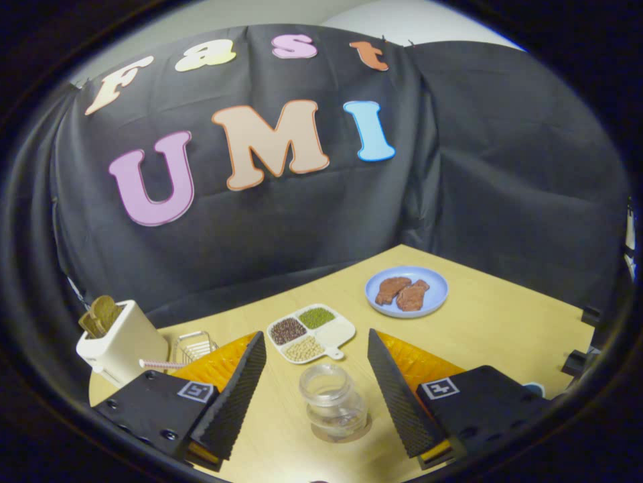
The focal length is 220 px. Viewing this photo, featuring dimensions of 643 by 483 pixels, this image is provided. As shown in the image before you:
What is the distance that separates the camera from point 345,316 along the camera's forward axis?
1.427 ft

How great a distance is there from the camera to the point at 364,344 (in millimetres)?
348

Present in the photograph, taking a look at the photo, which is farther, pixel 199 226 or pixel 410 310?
pixel 199 226

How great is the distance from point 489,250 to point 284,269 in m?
0.809

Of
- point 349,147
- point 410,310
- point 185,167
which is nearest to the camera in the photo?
point 410,310

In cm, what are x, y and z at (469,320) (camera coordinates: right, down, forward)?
(30.1, 18.1, 34.6)

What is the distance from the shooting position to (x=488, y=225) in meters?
0.689

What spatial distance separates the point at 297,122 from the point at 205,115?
0.303 m

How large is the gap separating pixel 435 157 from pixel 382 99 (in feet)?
1.197

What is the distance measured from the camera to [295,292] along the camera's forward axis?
1.843 ft

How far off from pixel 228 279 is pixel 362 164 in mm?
643

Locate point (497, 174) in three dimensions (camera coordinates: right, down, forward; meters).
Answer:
(0.668, -0.305, 0.597)

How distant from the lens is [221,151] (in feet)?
1.815

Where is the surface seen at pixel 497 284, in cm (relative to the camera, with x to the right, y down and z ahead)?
(47.6, 12.7, 44.0)

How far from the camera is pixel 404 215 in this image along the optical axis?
840mm

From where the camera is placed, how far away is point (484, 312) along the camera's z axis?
35.3 centimetres

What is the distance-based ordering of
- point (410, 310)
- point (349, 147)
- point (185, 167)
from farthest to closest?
point (349, 147) > point (185, 167) > point (410, 310)

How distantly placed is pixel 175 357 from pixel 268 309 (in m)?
0.265

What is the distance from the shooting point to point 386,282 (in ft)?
1.701

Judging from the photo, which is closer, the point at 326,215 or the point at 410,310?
the point at 410,310

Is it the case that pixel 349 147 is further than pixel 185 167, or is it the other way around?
pixel 349 147

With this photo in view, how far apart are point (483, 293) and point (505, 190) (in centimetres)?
49.5

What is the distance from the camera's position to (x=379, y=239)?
2.648ft
